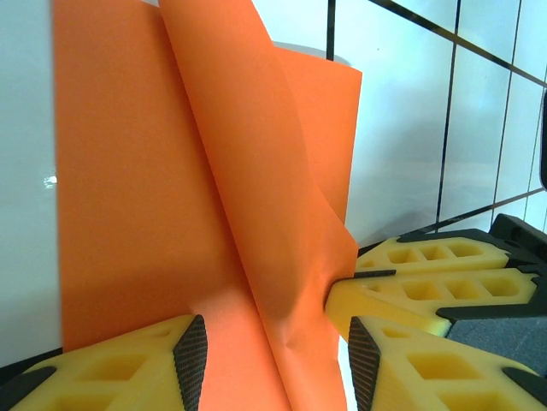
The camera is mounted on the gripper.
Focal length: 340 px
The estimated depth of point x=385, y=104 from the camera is 14.1 cm.
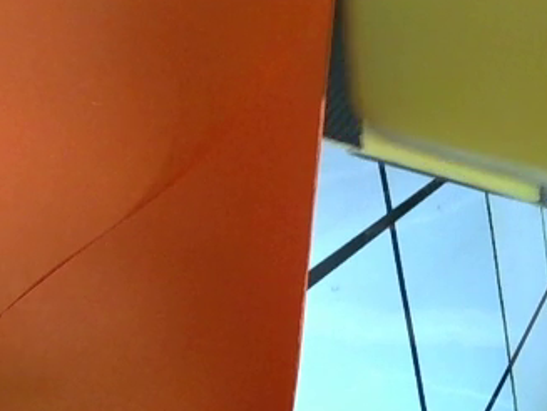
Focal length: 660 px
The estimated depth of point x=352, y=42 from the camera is 6.0 cm.
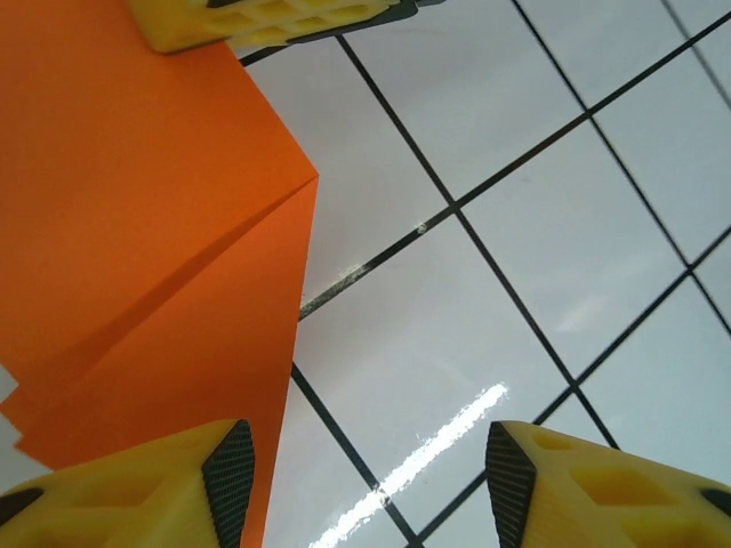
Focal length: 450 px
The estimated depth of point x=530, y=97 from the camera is 22.8 cm.
